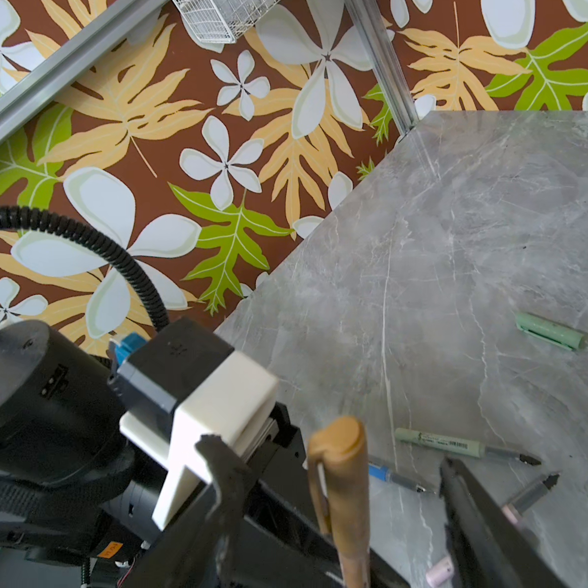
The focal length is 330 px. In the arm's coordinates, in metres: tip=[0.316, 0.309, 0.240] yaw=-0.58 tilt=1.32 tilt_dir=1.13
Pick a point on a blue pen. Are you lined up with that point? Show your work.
Blue pen: pixel (380, 471)
Going straight down, the gripper lands at: (334, 480)
Error right in the picture ≈ -0.078 m (measured parallel to the ground, though from here the point appears right of the landing spot)
Error up in the picture ≈ 0.085 m
Picture right, in the arm's axes = (cos(yaw), sin(yaw)) = (cos(-0.58), sin(-0.58)) = (0.836, -0.548)
Picture up, in the arm's axes = (-sin(yaw), cos(yaw)) = (0.548, 0.836)
Move = error right × picture right + error up × picture up = -0.078 × (0.836, -0.548) + 0.085 × (0.548, 0.836) = (-0.019, 0.114) m
Goal = tip + move = (0.316, 0.309) + (-0.019, 0.114) = (0.297, 0.423) m
Length of the move = √((-0.019)² + 0.114²) = 0.116 m
Lined up (within 0.02 m)? 0.116 ≥ 0.02, so no
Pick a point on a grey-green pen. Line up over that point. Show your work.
Grey-green pen: pixel (453, 444)
Going straight down, the gripper lands at: (334, 480)
Error right in the picture ≈ -0.007 m (measured parallel to the ground, though from here the point appears right of the landing spot)
Error up in the picture ≈ 0.091 m
Picture right, in the arm's axes = (cos(yaw), sin(yaw)) = (cos(-0.58), sin(-0.58)) = (0.836, -0.548)
Picture up, in the arm's axes = (-sin(yaw), cos(yaw)) = (0.548, 0.836)
Move = error right × picture right + error up × picture up = -0.007 × (0.836, -0.548) + 0.091 × (0.548, 0.836) = (0.044, 0.080) m
Goal = tip + move = (0.316, 0.309) + (0.044, 0.080) = (0.360, 0.389) m
Length of the move = √(0.044² + 0.080²) = 0.091 m
Lined up before the move (within 0.02 m)? 0.091 ≥ 0.02, so no
